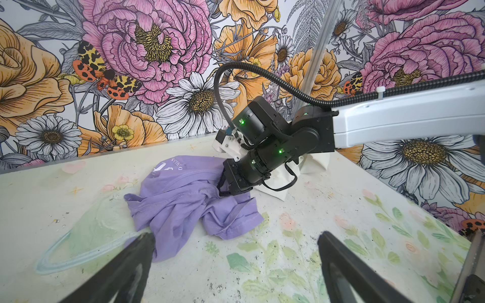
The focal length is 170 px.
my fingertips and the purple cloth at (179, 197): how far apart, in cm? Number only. 34.4
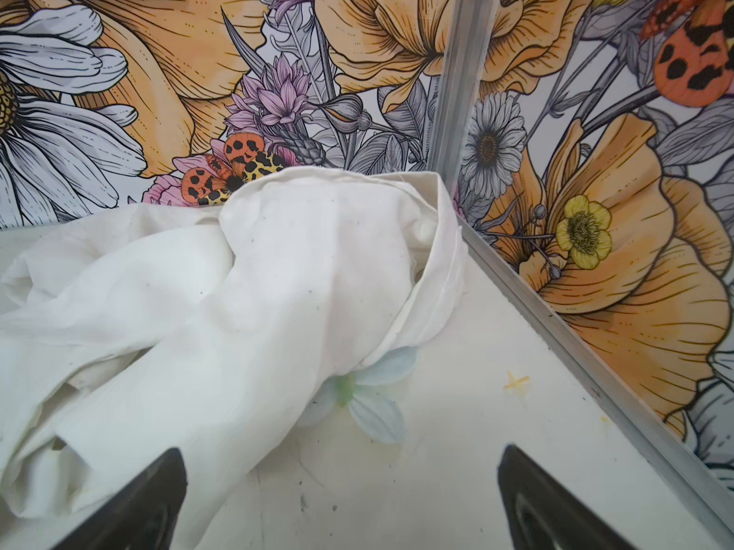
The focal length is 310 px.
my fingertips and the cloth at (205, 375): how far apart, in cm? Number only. 6.8
